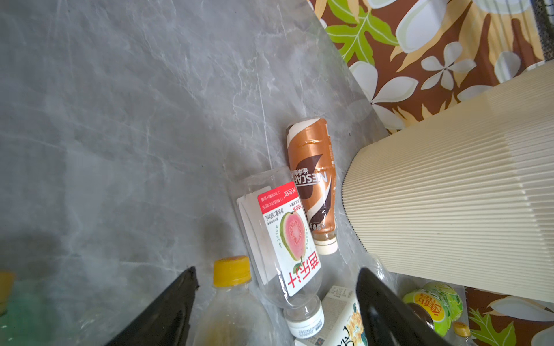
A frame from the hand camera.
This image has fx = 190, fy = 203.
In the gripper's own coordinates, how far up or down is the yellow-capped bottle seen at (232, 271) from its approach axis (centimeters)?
down 4.6
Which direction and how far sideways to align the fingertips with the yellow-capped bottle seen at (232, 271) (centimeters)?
left 3.3
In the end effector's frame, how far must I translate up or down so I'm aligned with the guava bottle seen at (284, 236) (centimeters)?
down 4.8
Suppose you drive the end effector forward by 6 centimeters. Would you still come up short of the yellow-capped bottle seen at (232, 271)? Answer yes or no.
no
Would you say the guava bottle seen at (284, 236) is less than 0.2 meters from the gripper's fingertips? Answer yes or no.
yes
